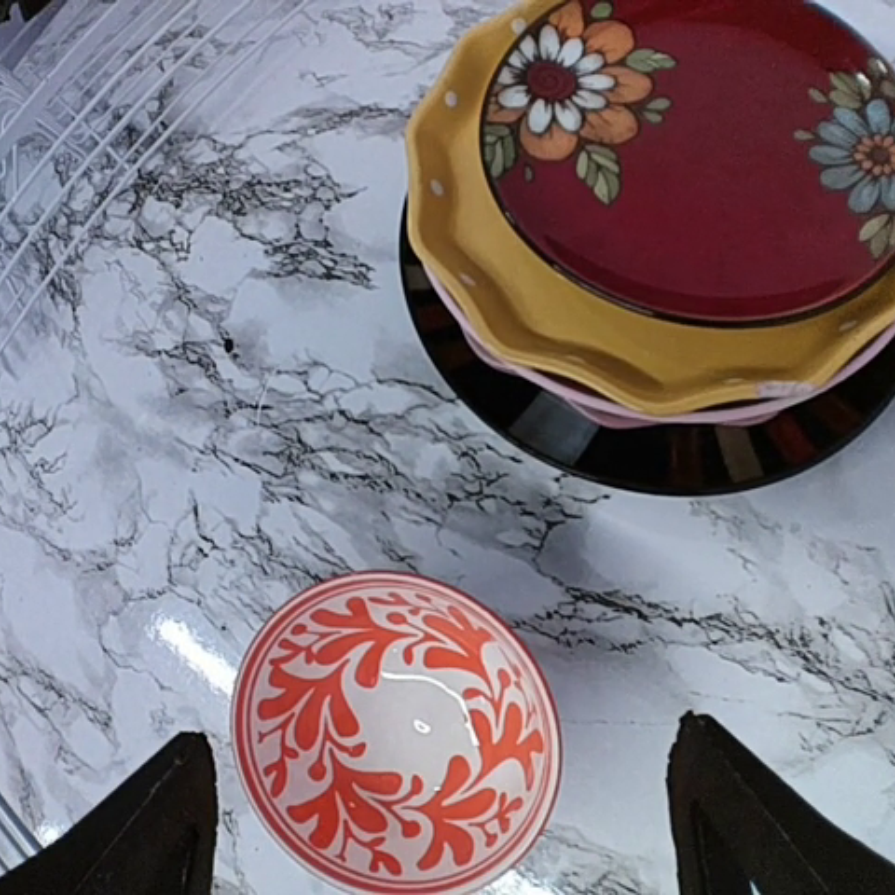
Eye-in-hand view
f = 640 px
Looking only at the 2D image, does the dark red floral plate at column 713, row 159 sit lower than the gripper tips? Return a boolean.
False
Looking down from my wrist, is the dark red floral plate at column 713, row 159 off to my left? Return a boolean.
False
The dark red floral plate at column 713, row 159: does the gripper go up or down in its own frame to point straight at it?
Up
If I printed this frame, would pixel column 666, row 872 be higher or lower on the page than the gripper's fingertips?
Lower
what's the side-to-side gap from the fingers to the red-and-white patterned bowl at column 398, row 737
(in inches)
0.6 in to the left
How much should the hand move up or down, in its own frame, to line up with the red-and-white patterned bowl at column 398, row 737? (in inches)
4.6 in down
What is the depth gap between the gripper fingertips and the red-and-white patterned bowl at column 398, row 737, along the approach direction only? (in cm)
Roughly 9.5 cm
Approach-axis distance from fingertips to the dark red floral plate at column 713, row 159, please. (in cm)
Roughly 15.4 cm
